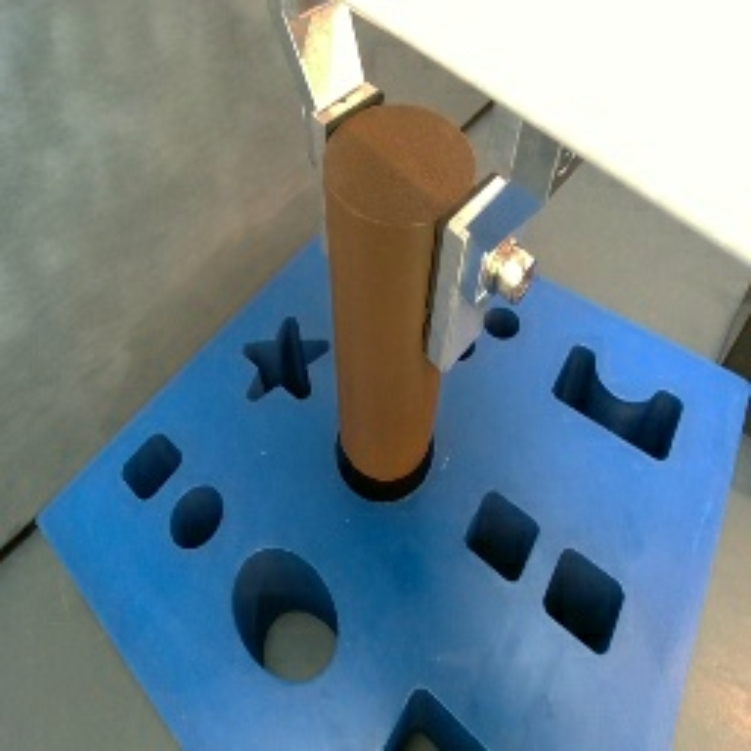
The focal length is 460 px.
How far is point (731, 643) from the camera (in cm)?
19.9
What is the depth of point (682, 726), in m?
0.185
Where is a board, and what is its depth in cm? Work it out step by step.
Pixel: (690, 514)
Opposite edges: (90, 464), (708, 577)
Span in the image = √((708 − 90)² + (577 − 464)²) = 628 px
True span ≈ 25.7 cm
Distance from the camera = focal length × true span / span in the image = 460 × 25.7 / 628 = 18.8 cm
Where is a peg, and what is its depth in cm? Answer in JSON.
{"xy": [397, 294], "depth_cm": 12.5}
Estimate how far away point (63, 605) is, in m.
0.229
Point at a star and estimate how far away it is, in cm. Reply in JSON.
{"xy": [283, 359], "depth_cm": 25.4}
